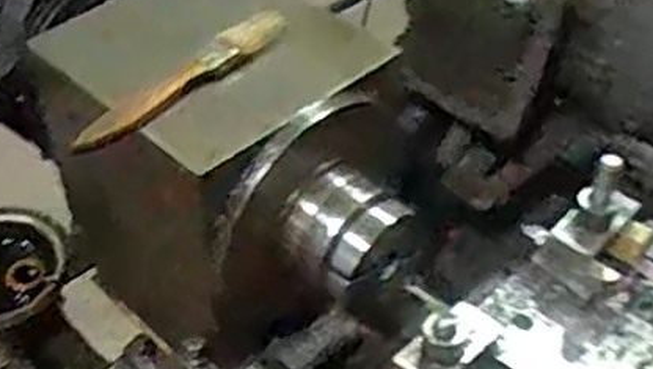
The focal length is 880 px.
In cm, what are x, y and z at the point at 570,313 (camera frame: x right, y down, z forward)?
(13.4, 7.1, 50.3)

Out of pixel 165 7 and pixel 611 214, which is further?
pixel 165 7

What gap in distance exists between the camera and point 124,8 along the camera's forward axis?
0.57 m

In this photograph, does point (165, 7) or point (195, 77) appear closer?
point (195, 77)

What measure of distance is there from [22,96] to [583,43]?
42.9 cm

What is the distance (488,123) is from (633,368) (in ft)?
0.94

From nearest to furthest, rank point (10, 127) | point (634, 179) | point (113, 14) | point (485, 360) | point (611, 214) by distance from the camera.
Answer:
point (485, 360) → point (611, 214) → point (113, 14) → point (10, 127) → point (634, 179)

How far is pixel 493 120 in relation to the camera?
0.72 meters

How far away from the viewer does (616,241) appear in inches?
20.31

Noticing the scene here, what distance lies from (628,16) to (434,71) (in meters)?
0.15

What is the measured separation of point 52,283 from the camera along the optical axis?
714 millimetres

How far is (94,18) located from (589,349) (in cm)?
35.1

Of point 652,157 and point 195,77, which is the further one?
point 652,157

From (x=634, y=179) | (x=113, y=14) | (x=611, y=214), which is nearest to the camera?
(x=611, y=214)

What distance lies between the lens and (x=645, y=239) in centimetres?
51.9

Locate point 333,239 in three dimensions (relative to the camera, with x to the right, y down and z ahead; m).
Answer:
(0.003, 0.030, 0.483)

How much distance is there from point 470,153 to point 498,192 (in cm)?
4.1

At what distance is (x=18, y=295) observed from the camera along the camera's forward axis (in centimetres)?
73.6

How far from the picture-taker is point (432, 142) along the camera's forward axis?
0.82m

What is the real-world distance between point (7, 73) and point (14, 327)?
0.746 feet

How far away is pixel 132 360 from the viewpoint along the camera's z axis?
2.310ft

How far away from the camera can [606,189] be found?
0.49 metres

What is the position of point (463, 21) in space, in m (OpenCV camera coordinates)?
(0.106, -0.127, 0.700)
